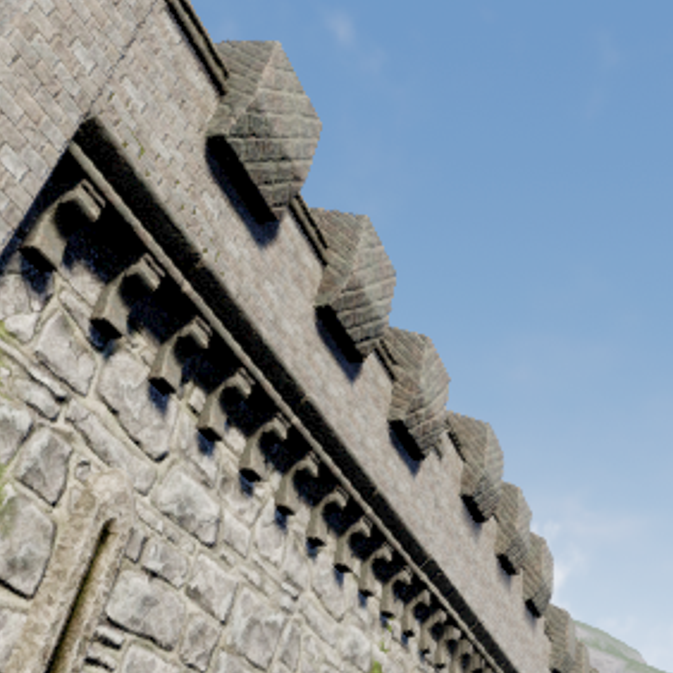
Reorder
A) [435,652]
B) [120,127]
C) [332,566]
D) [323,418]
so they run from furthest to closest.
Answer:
[435,652], [332,566], [323,418], [120,127]

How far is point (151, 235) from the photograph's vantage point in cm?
803

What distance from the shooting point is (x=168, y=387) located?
8322 mm

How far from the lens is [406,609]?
13919 mm

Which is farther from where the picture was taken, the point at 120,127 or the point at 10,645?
the point at 120,127

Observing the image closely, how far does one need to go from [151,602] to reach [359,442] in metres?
4.64

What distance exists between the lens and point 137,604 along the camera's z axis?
7.75 metres

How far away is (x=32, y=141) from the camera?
654 cm

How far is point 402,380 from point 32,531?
7.73 metres

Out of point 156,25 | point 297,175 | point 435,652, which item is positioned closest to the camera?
point 156,25

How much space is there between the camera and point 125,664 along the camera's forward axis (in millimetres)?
7505

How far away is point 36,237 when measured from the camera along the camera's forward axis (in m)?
6.90

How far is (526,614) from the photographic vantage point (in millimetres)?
20365

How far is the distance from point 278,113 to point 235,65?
0.91 metres

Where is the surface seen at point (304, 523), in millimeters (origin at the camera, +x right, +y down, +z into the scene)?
(-461, 2739, 11020)

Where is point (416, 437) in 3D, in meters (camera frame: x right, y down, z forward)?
(1.41, 1.80, 13.31)

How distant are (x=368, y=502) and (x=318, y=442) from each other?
1898mm

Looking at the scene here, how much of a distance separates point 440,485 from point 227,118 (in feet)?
29.0

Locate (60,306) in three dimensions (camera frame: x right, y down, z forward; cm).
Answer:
(-259, -27, 729)

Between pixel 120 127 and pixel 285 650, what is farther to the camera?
pixel 285 650

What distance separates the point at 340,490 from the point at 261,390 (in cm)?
255

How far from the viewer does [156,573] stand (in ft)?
26.4

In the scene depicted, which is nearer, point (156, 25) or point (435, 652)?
point (156, 25)
